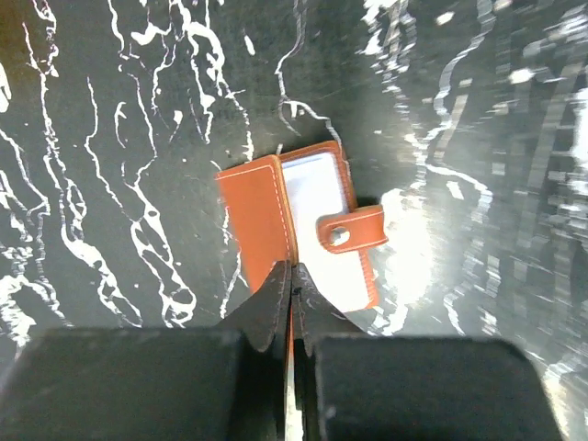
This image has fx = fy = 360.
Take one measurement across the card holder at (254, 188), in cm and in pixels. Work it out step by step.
Actual span: about 8.1 cm
Edge pixels: (241, 254), (382, 212)
Span in pixels = sqrt((382 - 241)^2 + (254 - 212)^2) = 147 px
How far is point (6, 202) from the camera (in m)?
0.252
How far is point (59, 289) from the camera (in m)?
0.267
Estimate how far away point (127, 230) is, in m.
0.243
